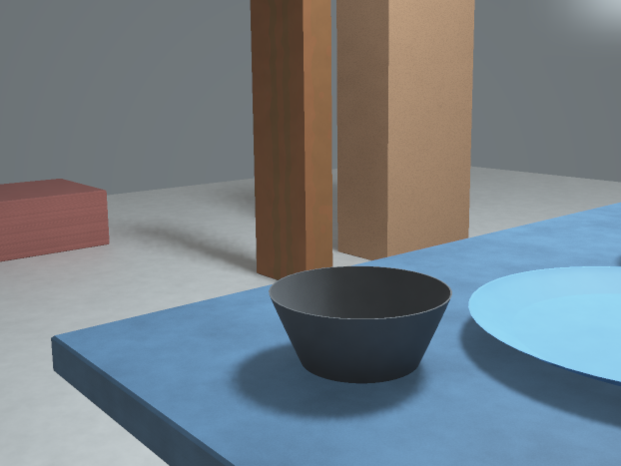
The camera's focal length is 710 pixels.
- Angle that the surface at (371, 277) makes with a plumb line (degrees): 22°
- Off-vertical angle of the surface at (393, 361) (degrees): 24°
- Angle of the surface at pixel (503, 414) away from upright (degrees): 90°
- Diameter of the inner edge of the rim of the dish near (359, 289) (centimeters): 12.1cm
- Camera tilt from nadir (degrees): 78°
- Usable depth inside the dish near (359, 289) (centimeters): 4.6cm
